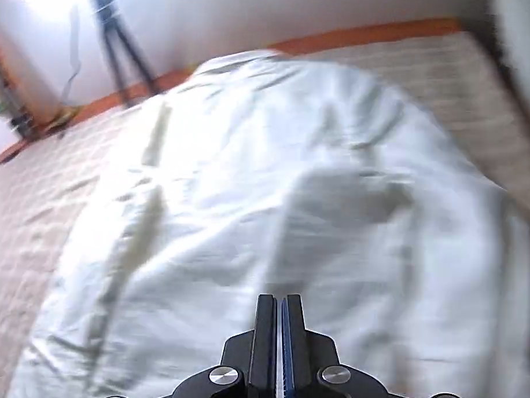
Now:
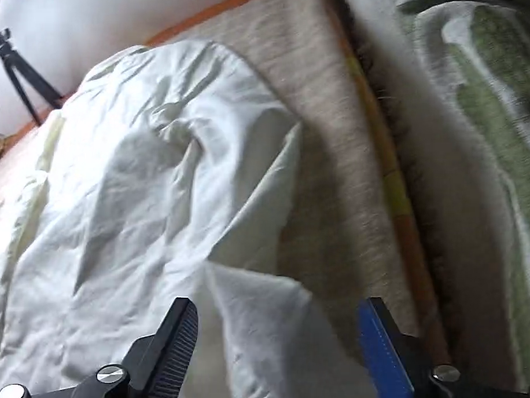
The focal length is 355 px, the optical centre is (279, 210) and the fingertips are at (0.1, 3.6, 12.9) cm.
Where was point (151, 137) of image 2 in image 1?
[351, 181]
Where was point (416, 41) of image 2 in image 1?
out of view
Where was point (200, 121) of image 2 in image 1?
[414, 180]
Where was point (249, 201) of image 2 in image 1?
[515, 294]
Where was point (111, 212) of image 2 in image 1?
[299, 258]
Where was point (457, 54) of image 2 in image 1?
out of view
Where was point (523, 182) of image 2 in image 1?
out of view
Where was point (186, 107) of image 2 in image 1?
[376, 153]
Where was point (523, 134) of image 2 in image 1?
out of view
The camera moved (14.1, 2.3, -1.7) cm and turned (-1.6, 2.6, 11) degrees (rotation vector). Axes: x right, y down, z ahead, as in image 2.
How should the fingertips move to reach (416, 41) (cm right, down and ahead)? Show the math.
Same point in image 1: out of view, so can't triangulate
Estimated depth ≈ 21.6 cm
Right of the camera ≈ 9.6 cm
Down from the camera ≈ -11.9 cm
From the fingertips = (right, down, depth) − fingertips = (9.6, -11.9, 21.6) − (0.1, 3.6, 12.9) = (9.5, -15.5, 8.7) cm
Between the fingers? no
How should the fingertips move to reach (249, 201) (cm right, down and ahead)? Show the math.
Same point in image 1: (515, 294)
Lens distortion: too large to triangulate
Estimated depth ≈ 18.0 cm
Right of the camera = (x − centre x) × depth / focal length = (249 − 279) × 18.0 / 355 = -1.5 cm
Down from the camera = (y − centre y) × depth / focal length = (201 − 210) × 18.0 / 355 = -0.5 cm
From the fingertips = (right, down, depth) − fingertips = (-1.5, -0.5, 18.0) − (0.1, 3.6, 12.9) = (-1.6, -4.1, 5.1) cm
Between the fingers? no
